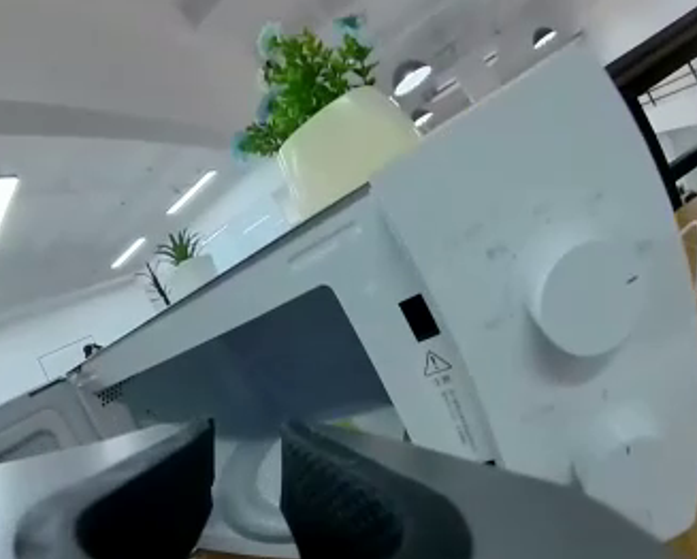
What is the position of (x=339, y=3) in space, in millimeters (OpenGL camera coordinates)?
(110, 3084, -3016)

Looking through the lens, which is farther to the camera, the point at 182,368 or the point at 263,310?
the point at 182,368

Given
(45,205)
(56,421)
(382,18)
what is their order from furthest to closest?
(382,18)
(45,205)
(56,421)

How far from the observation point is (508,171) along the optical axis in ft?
0.354

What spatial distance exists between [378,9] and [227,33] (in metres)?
1.979

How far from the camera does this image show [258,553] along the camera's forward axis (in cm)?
23.8

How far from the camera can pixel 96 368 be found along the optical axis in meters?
0.233

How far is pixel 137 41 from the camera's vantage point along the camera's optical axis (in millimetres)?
1594

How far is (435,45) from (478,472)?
18.951 feet

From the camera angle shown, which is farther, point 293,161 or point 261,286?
point 293,161

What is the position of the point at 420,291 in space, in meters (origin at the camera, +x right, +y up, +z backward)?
(0.034, -0.006, -0.158)

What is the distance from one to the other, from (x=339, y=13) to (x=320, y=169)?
4.152 m

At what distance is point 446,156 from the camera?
11.2 centimetres

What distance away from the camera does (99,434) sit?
242 millimetres

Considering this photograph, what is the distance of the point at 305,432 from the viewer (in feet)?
0.318

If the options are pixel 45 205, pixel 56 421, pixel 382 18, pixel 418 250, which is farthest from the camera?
pixel 382 18

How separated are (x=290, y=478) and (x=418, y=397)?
93 millimetres

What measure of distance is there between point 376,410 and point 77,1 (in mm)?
2692

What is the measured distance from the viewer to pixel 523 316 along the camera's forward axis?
118 millimetres

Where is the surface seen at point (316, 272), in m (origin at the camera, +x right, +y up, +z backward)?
(-0.016, 0.004, -0.168)

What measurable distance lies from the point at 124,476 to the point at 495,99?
15.4cm

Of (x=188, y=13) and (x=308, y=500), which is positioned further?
(x=188, y=13)

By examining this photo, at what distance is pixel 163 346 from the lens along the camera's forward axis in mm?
205
